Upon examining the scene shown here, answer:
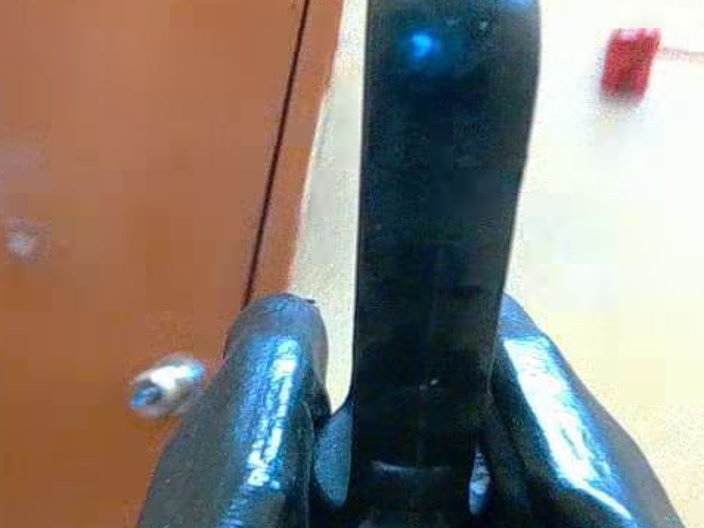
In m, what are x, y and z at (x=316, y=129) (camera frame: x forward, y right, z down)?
(0.544, -0.033, -0.124)

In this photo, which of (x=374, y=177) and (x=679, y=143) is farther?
(x=679, y=143)

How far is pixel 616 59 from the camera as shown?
54.5 cm

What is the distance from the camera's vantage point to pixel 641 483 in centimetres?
5.9

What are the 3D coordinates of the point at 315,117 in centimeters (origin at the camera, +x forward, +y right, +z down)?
(54.2, -3.4, -13.5)

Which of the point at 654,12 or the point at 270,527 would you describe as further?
the point at 654,12

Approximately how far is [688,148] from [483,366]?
54.7cm

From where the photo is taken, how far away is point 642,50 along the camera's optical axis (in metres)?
0.538

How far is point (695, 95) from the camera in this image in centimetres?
52.2

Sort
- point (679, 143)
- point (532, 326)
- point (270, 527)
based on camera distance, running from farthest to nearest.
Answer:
point (679, 143) > point (532, 326) > point (270, 527)

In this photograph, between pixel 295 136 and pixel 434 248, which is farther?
pixel 295 136

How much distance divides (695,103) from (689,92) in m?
0.012

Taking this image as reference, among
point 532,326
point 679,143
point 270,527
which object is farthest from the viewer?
point 679,143

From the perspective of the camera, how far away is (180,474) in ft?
0.194

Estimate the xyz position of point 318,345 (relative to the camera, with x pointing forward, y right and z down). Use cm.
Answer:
(7.8, -0.5, 1.1)

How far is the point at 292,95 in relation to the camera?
54.6 centimetres

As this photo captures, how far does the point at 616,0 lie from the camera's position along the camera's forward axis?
21.45 inches

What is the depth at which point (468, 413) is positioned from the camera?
6.3 centimetres

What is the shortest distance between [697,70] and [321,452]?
22.81 inches

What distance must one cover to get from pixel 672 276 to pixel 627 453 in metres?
0.515

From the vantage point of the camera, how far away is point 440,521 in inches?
2.62
